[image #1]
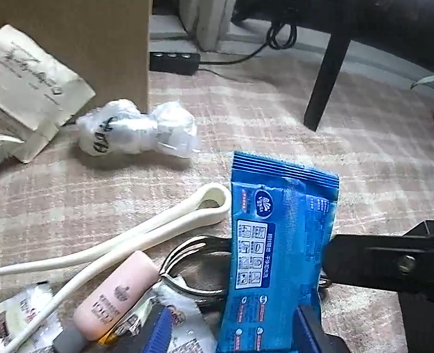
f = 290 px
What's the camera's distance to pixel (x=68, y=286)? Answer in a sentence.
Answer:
The depth is 5.2 in.
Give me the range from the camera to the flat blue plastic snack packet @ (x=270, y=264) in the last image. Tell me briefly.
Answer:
Maybe 5.7 in.
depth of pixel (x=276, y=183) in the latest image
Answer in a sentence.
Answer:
I'd estimate 6.0 in.
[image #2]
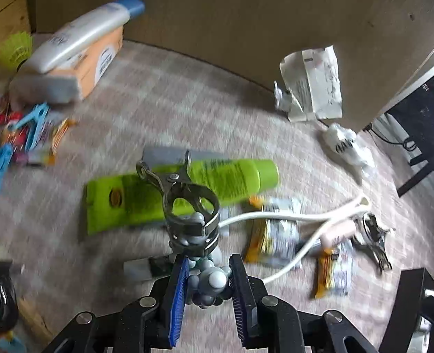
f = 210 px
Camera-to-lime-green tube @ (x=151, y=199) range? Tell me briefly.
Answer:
Roughly 5.8 in.
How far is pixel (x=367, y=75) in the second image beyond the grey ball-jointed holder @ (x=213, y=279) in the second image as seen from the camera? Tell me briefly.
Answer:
Roughly 3.6 in.
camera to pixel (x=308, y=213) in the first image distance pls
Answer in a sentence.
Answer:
I'd say 6.1 in.
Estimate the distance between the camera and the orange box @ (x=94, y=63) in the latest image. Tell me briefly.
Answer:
Looks like 6.3 in.
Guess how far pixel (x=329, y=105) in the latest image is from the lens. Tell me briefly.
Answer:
Close to 8.7 in.
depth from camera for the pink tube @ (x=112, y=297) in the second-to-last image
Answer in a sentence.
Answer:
The pink tube @ (x=112, y=297) in the second-to-last image sits about 5.1 in away.
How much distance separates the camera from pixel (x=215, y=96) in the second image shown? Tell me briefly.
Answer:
8.7 in from the camera.
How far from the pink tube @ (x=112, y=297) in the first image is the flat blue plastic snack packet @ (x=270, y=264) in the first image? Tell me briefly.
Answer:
About 3.4 in apart.
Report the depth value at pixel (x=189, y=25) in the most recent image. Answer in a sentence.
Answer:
It's about 8.1 in away.
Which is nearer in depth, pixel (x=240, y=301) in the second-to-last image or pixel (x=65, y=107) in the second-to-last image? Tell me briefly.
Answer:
Looks like pixel (x=240, y=301) in the second-to-last image.
